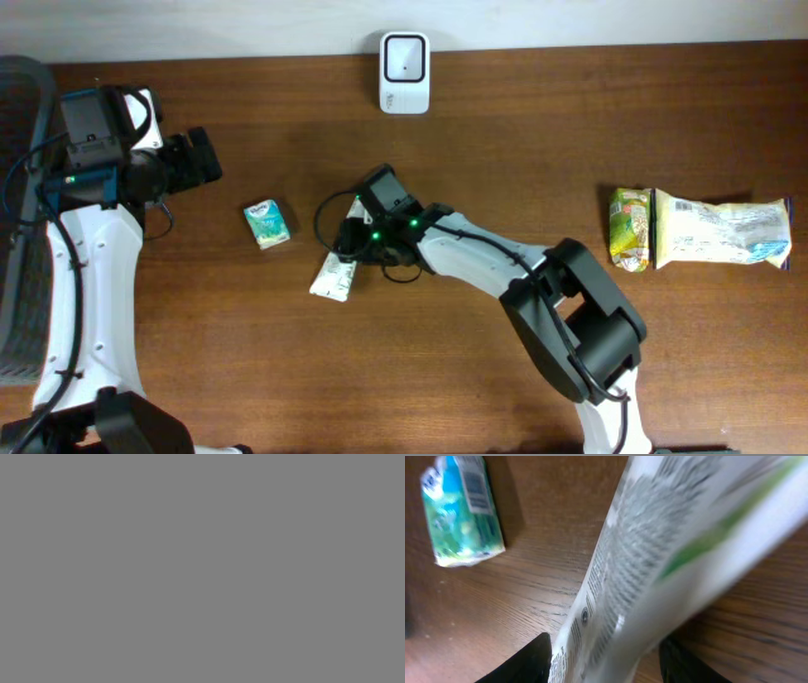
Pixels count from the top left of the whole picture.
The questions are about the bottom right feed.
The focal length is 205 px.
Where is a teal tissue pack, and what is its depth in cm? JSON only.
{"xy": [460, 513], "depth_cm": 14.0}
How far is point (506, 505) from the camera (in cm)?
15.8
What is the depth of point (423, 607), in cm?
30.2
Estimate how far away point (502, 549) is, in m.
0.154
